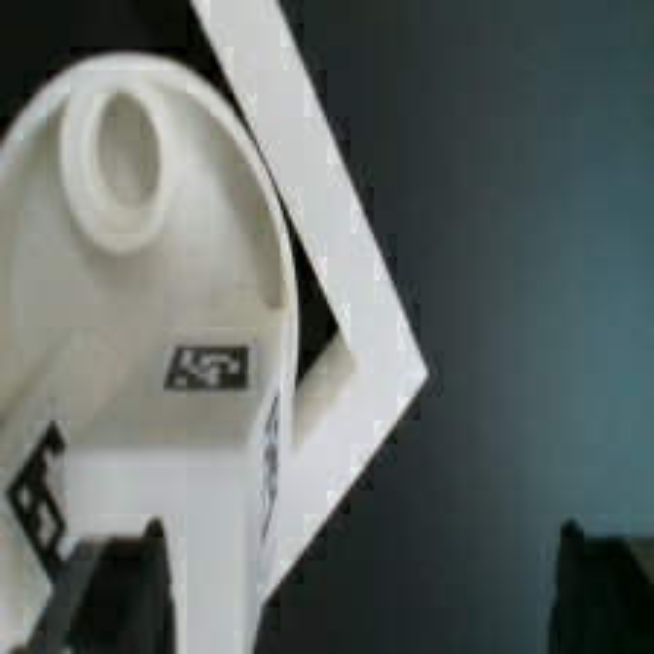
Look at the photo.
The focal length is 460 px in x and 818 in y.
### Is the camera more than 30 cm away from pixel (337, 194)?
nope

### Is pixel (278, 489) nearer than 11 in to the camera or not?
yep

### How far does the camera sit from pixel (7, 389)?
It's 15.2 cm away.

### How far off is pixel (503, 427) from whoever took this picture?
It's about 21.7 cm away.

